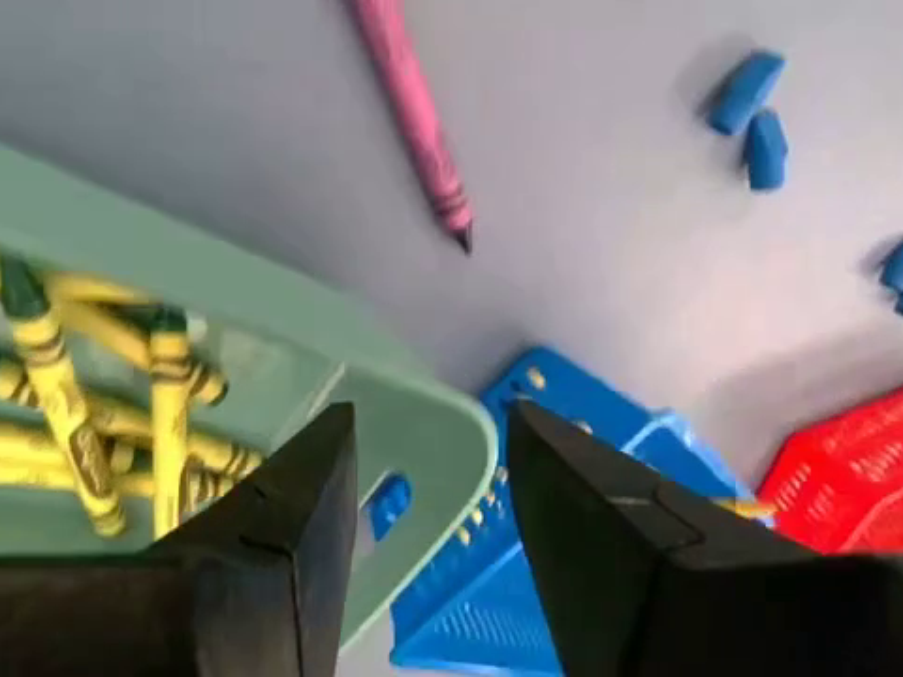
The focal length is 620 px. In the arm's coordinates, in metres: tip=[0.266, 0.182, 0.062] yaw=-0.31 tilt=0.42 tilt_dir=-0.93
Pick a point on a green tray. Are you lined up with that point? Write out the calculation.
Green tray: at (394, 403)
Going straight down, the gripper lands at: (324, 267)
Gap right in the picture ≈ 0.010 m
Gap up in the picture ≈ -0.027 m
Picture right, in the arm's axes = (cos(yaw), sin(yaw)) = (cos(-0.31), sin(-0.31)) = (0.952, -0.305)
Picture up, in the arm's axes = (-sin(yaw), cos(yaw)) = (0.305, 0.952)
Move = gap right · picture right + gap up · picture up = 0.010 · (0.952, -0.305) + (-0.027) · (0.305, 0.952) = (0.001, -0.029) m
New position = tip + move = (0.266, 0.182) + (0.001, -0.029) = (0.267, 0.153) m
Distance to move = √(0.001² + (-0.029)²) = 0.029 m
Lined up (within 0.02 m)? 0.029 ≥ 0.02, so no
